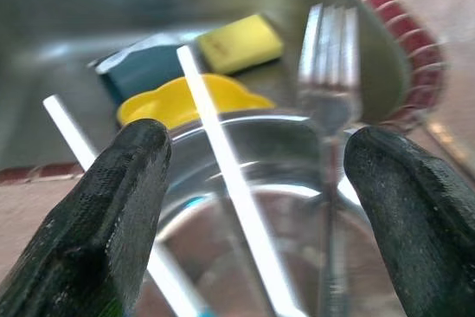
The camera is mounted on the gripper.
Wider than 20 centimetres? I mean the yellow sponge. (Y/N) N.
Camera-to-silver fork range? ~15.2 centimetres.
